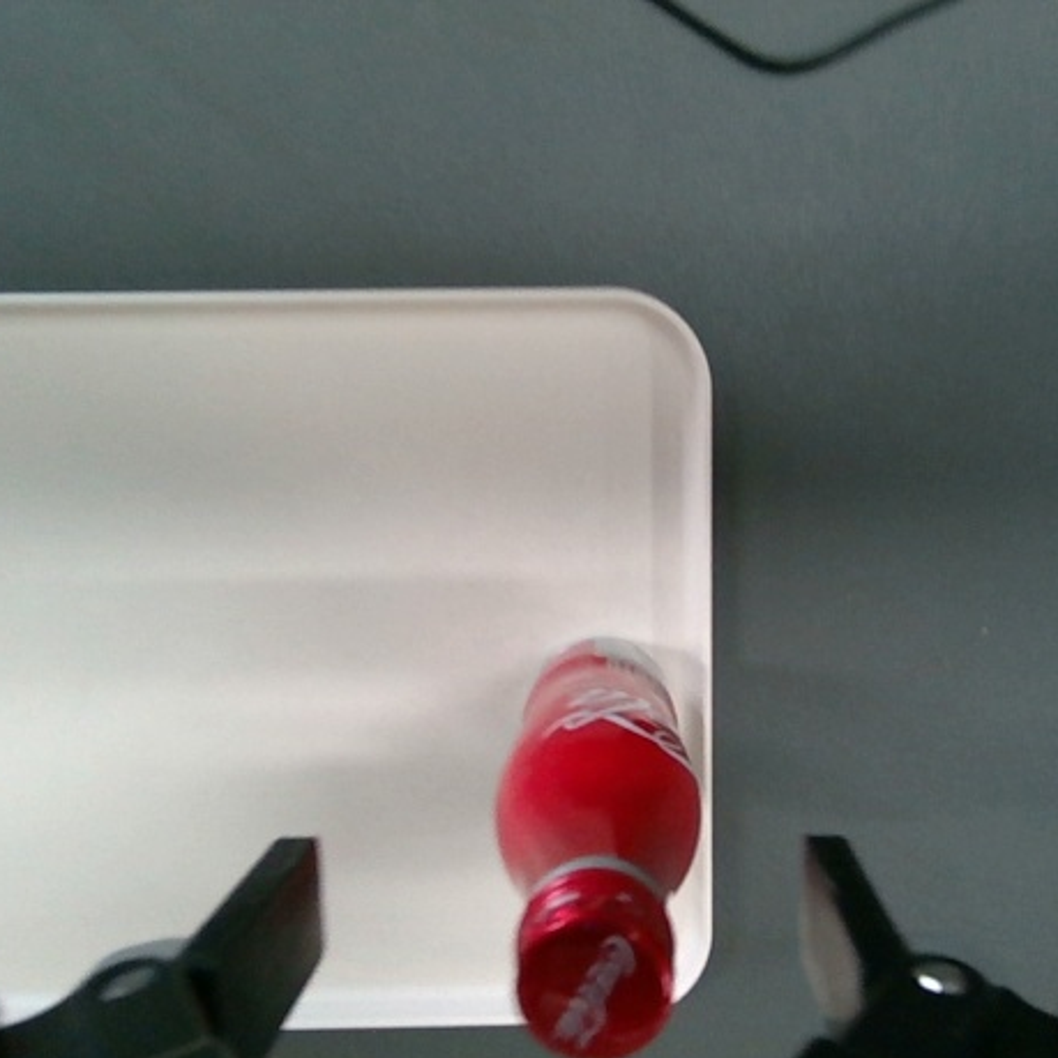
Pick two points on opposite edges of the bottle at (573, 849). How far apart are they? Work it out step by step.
Physical size ≈ 4.5 cm
Edge pixels: (501, 849), (694, 849)
Size in the image = 694 − 501 = 193 px
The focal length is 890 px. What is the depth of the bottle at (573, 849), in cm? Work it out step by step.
Depth = focal length × physical size / size in the image = 890 × 4.5 / 193 = 20.8 cm
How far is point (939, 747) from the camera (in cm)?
33.2
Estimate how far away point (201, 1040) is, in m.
0.08
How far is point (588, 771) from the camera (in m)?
0.20
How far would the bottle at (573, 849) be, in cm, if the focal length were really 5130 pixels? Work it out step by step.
Depth = focal length × physical size / size in the image = 5130 × 4.5 / 193 = 119.6 cm
